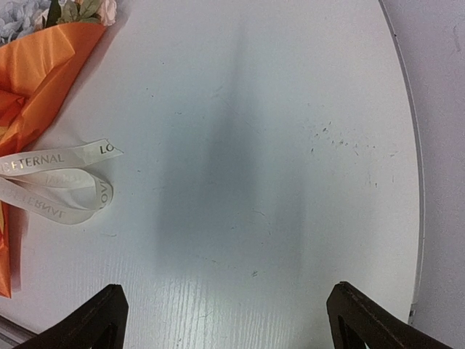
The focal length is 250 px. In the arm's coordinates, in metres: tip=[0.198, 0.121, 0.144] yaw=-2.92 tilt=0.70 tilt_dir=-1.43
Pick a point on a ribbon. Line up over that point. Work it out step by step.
Ribbon: pixel (52, 169)
Going straight down, the gripper lands at: (219, 261)
Offset right in the picture ≈ -0.185 m
Offset up in the picture ≈ 0.089 m
Picture right, in the arm's axes = (cos(yaw), sin(yaw)) = (cos(-2.92), sin(-2.92)) = (-0.976, -0.220)
Picture up, in the arm's axes = (-sin(yaw), cos(yaw)) = (0.220, -0.976)
Move = offset right × picture right + offset up × picture up = -0.185 × (-0.976, -0.220) + 0.089 × (0.220, -0.976) = (0.200, -0.046) m
Goal = tip + move = (0.198, 0.121) + (0.200, -0.046) = (0.398, 0.075) m
Distance to move = √(0.200² + (-0.046)²) = 0.205 m
Lined up before moving (within 0.02 m)? 0.205 ≥ 0.02, so no
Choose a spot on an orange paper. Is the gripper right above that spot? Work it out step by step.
Orange paper: pixel (41, 65)
Going straight down, the gripper lands at: (219, 261)
Offset right in the picture ≈ -0.205 m
Offset up in the picture ≈ 0.198 m
Picture right, in the arm's axes = (cos(yaw), sin(yaw)) = (cos(-2.92), sin(-2.92)) = (-0.976, -0.220)
Picture up, in the arm's axes = (-sin(yaw), cos(yaw)) = (0.220, -0.976)
Move = offset right × picture right + offset up × picture up = -0.205 × (-0.976, -0.220) + 0.198 × (0.220, -0.976) = (0.244, -0.148) m
Goal = tip + move = (0.198, 0.121) + (0.244, -0.148) = (0.442, -0.027) m
Distance to move = √(0.244² + (-0.148)²) = 0.285 m
Lined up (within 0.02 m)? 0.285 ≥ 0.02, so no
